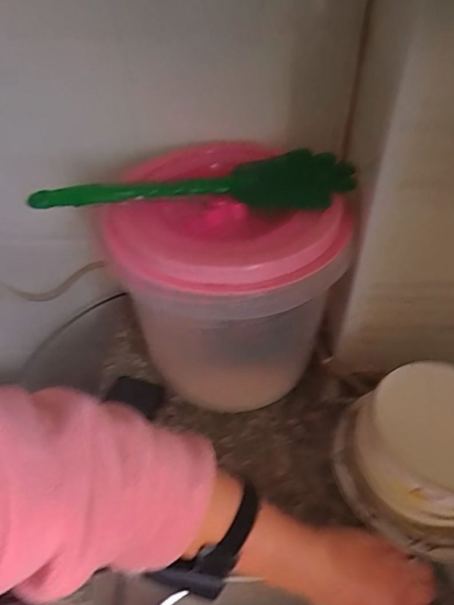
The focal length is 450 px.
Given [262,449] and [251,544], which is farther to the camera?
[262,449]

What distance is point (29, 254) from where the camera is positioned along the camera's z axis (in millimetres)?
830

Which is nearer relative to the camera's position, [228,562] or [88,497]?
[88,497]

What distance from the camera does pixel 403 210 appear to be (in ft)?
1.468

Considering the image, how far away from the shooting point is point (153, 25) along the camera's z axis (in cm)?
40.9

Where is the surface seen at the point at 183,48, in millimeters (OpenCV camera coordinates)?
(-48, -282, 502)

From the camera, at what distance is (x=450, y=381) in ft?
1.512

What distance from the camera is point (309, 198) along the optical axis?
0.530 meters

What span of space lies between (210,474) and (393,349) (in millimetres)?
354

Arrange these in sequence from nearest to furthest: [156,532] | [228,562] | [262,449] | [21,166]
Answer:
[156,532]
[228,562]
[262,449]
[21,166]

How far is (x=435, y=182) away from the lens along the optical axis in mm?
430

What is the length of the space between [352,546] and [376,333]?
0.248 m

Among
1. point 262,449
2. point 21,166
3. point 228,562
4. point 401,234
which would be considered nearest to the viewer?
point 228,562

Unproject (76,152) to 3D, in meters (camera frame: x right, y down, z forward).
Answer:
(-0.248, -0.246, 0.744)

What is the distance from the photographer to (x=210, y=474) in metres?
0.337

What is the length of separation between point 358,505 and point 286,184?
36.7cm

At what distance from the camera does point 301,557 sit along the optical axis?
0.401 m

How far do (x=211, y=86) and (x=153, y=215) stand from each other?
0.824 feet

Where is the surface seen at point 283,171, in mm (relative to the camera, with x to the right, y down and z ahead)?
(67, -155, 535)

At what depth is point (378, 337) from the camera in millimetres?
576

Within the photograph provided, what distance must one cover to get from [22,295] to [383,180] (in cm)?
73.0

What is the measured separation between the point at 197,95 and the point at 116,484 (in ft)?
1.849

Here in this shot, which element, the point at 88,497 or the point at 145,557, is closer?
the point at 88,497
